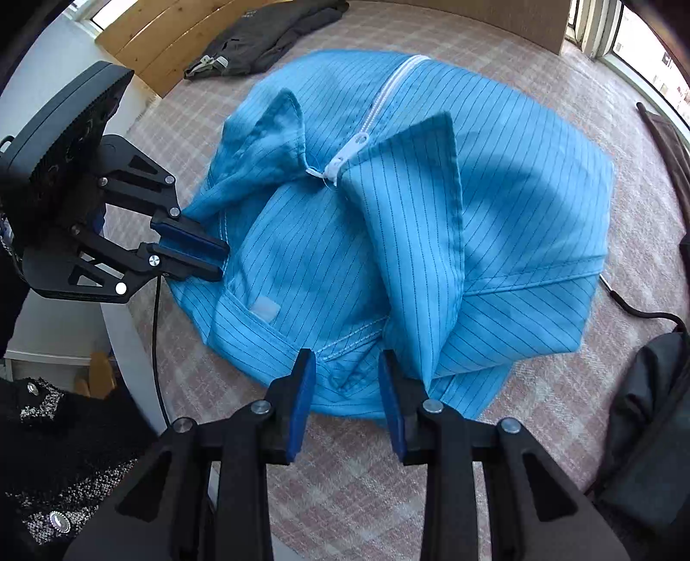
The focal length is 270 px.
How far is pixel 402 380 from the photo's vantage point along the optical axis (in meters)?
0.09

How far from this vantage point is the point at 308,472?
0.17 meters

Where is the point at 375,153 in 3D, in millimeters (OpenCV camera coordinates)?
(14, -64, 115)

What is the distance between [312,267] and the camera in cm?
14.4

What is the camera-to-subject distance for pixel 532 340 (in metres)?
0.10

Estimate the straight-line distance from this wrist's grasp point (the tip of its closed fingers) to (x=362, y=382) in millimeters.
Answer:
15

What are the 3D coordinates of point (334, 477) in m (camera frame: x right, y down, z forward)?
(-0.008, 0.138, 0.160)

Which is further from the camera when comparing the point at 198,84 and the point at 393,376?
the point at 198,84

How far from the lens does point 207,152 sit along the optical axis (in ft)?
0.77

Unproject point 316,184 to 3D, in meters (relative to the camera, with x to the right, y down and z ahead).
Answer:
(-0.018, -0.064, 0.153)

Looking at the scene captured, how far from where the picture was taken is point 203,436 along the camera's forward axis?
63mm

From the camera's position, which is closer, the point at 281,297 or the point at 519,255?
the point at 519,255

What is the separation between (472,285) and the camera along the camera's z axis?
0.12m

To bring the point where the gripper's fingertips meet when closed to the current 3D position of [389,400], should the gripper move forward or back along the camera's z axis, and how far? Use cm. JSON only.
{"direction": "back", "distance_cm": 4.0}

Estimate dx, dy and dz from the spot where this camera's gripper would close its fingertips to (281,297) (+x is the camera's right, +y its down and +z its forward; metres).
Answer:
(-0.038, -0.032, 0.018)

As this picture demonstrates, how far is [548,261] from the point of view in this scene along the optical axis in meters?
0.10

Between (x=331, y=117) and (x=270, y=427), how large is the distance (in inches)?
6.77

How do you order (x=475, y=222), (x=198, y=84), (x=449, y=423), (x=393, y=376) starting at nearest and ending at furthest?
(x=449, y=423) < (x=393, y=376) < (x=475, y=222) < (x=198, y=84)

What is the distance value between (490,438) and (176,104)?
576mm

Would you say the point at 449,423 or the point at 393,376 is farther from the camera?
the point at 393,376

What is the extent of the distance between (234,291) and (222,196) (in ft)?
0.23

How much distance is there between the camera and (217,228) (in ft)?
0.59

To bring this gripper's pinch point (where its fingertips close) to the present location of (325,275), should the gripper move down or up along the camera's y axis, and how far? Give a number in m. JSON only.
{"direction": "up", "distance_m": 0.044}

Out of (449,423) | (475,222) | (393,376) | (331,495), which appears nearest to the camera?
(449,423)

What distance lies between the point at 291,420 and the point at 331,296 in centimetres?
7.8

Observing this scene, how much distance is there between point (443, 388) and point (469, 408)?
0.02m

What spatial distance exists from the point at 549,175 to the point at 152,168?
0.24 m
